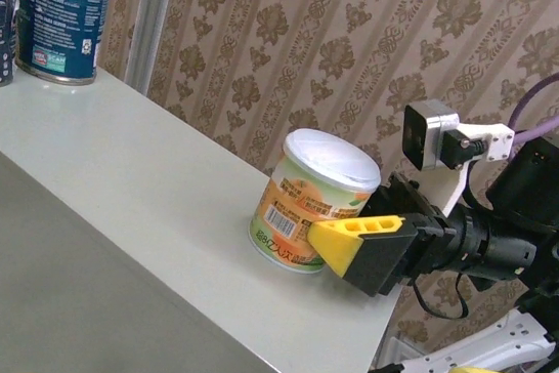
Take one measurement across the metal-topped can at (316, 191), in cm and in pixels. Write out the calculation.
Physical span ~ 10.4 cm
Edges: (280, 264), (342, 140)
Apparent span = sqrt((342 - 280)**2 + (264 - 140)**2) = 139 px
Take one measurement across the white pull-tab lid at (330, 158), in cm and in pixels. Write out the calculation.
Physical span ~ 7.3 cm
Edges: (286, 136), (379, 183)
Apparent span = sqrt((379 - 286)**2 + (183 - 136)**2) = 104 px
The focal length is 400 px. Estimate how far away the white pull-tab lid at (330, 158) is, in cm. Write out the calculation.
Depth = focal length * physical span / apparent span = 400 * 7.3 / 104 = 28.1 cm
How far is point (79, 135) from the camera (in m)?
0.353
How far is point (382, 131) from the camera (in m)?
0.730
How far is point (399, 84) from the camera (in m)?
0.686
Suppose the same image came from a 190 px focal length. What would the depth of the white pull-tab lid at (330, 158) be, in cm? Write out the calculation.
Depth = focal length * physical span / apparent span = 190 * 7.3 / 104 = 13.3 cm
